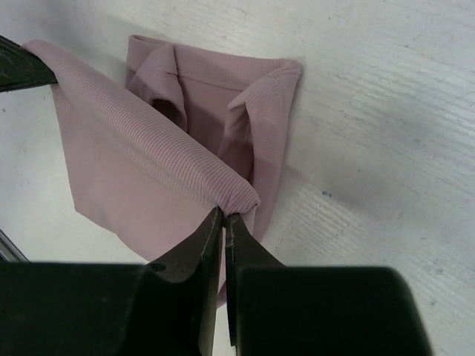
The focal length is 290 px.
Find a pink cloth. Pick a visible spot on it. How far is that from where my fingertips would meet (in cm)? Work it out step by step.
Where the fingertips would meet: at (225, 214), depth ≈ 14.9 cm
Pink cloth: at (183, 142), depth ≈ 16.0 cm
Ahead = object depth − fingertip depth = 16.0 − 14.9 = 1.1 cm
Right of the fingertips ≈ -2.3 cm
Down from the fingertips ≈ -3.8 cm
Straight-line distance = √(ahead² + right² + down²) = √(1.1² + (-2.3)² + (-3.8)²) = 4.6 cm
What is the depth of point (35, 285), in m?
0.032
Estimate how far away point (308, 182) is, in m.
0.212
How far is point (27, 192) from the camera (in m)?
0.416
